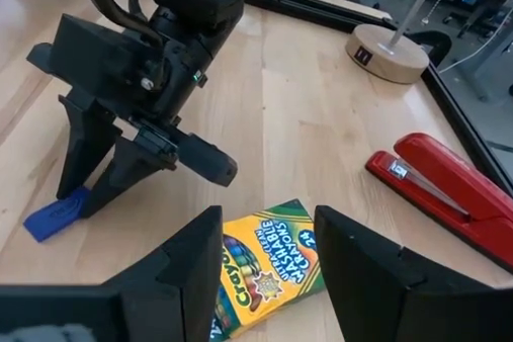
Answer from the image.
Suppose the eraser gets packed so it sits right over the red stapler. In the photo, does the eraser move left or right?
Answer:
right
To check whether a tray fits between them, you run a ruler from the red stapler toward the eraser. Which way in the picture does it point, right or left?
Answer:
left
